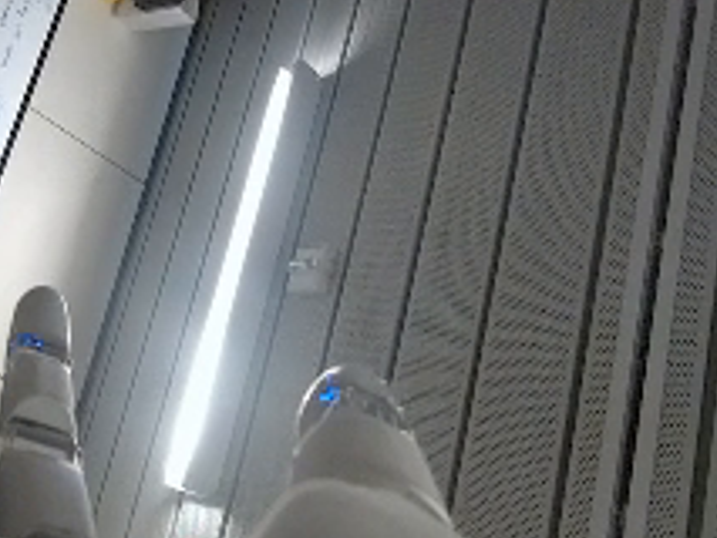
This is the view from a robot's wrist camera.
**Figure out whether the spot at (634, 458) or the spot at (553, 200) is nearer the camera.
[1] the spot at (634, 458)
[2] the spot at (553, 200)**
[1]

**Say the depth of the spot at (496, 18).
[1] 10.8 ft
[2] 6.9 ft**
[2]

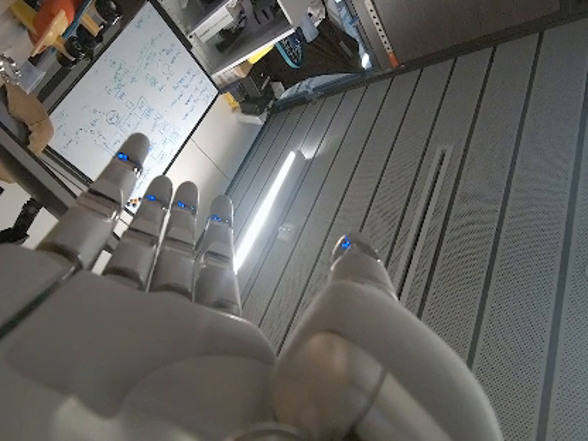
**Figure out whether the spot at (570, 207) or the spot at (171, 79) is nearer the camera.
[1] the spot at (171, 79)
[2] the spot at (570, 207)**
[2]

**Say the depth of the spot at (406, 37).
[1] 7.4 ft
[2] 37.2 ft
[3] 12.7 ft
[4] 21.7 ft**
[1]

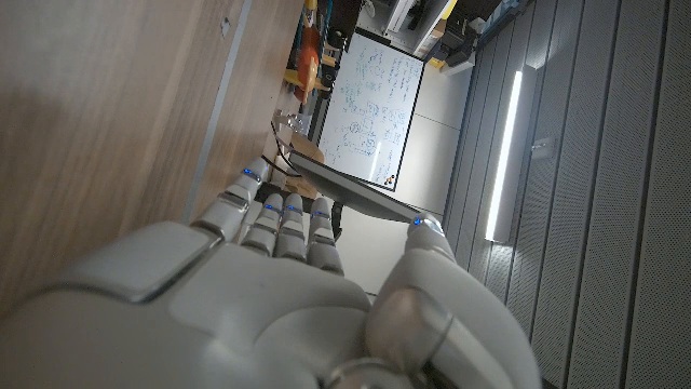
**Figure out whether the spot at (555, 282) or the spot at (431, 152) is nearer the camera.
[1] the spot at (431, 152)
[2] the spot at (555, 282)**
[2]

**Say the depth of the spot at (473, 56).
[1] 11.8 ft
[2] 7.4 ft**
[2]

